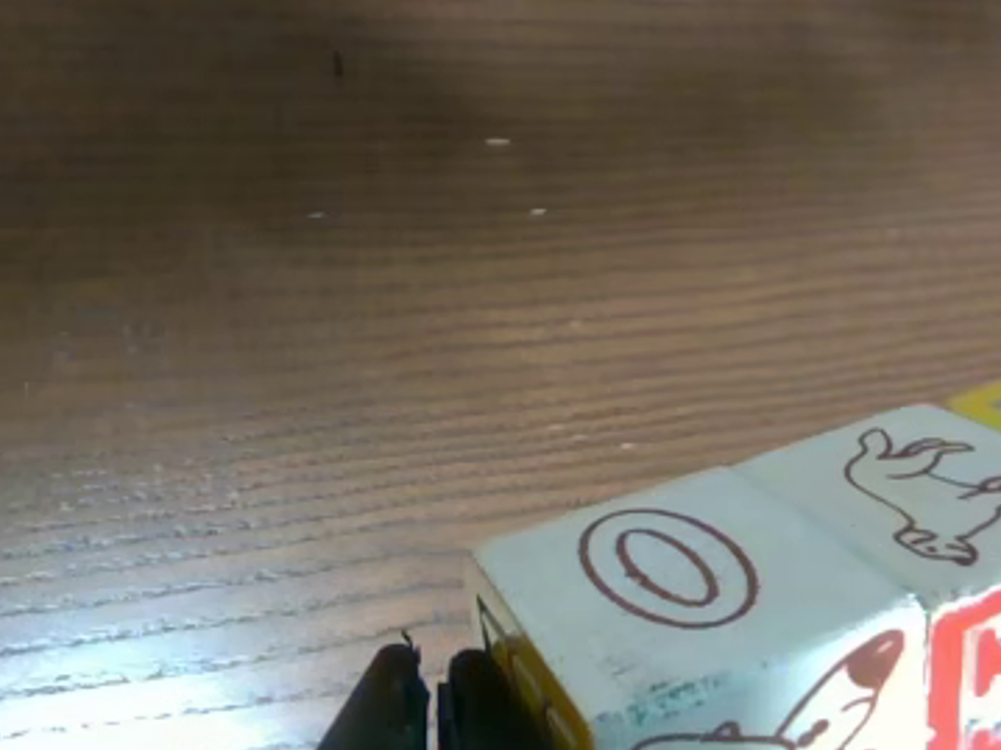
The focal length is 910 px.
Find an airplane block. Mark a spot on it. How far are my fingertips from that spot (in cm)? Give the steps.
Where the fingertips would meet: at (429, 694), depth ≈ 9.5 cm
Airplane block: at (706, 648), depth ≈ 7.8 cm
Forward = object depth - fingertip depth = 7.8 - 9.5 = -1.7 cm
Right of the fingertips ≈ 2.4 cm
Down from the fingertips ≈ -1.0 cm
Distance = √(forward² + right² + down²) = √((-1.7)² + 2.4² + (-1.0)²) = 3.1 cm
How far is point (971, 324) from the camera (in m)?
0.255
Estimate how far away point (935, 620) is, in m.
0.081
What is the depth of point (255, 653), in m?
0.182
